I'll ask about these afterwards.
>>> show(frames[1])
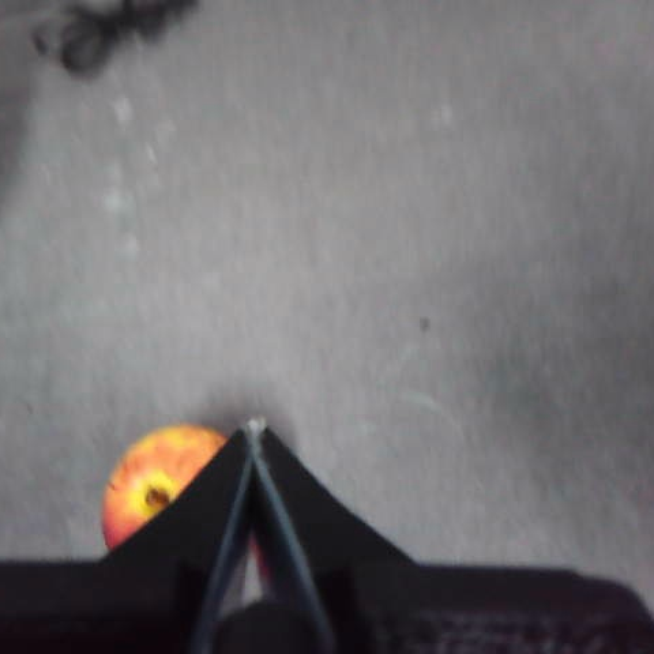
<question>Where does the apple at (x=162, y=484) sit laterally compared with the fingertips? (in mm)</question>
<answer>left: 41</answer>
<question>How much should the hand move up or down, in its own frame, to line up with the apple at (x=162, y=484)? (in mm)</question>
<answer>down: 93</answer>
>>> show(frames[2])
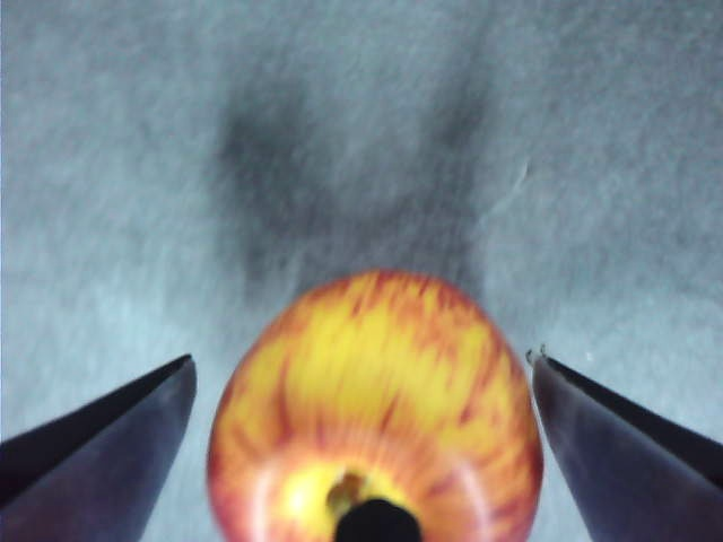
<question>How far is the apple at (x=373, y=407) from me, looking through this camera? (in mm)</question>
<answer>93</answer>
